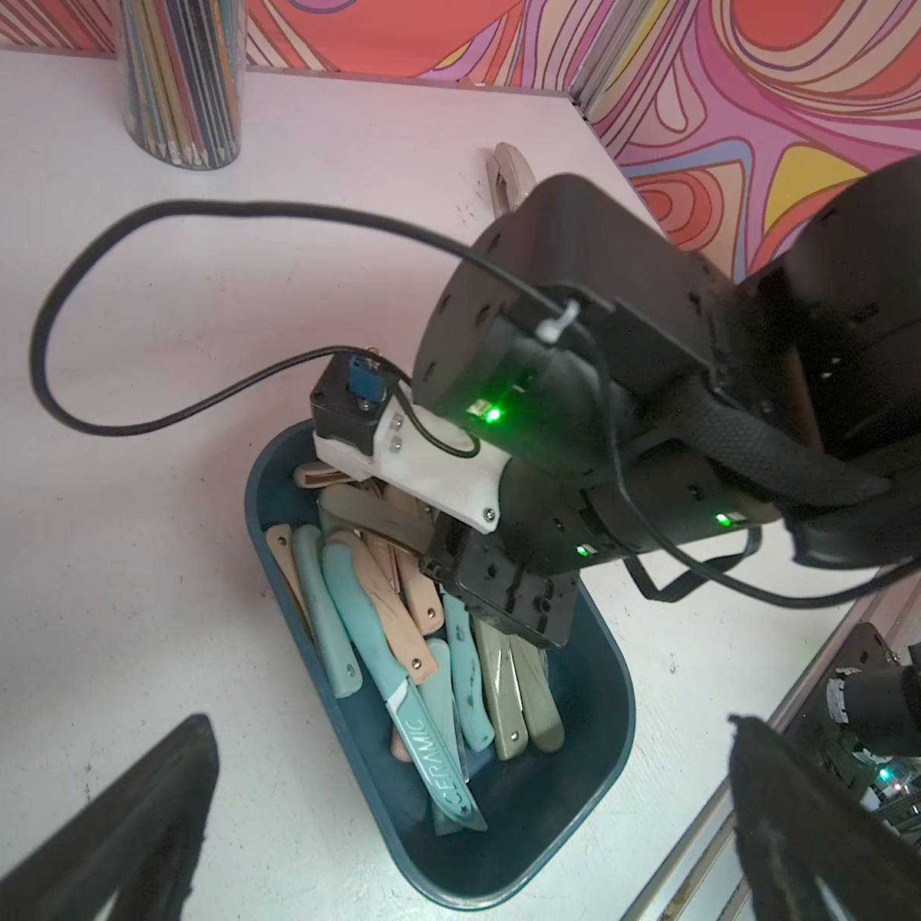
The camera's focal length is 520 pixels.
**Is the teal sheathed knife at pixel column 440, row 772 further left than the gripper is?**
Yes.

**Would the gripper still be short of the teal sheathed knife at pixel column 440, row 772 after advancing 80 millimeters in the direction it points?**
Yes.

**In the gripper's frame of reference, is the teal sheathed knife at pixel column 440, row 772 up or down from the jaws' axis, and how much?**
Down: 188 millimeters.

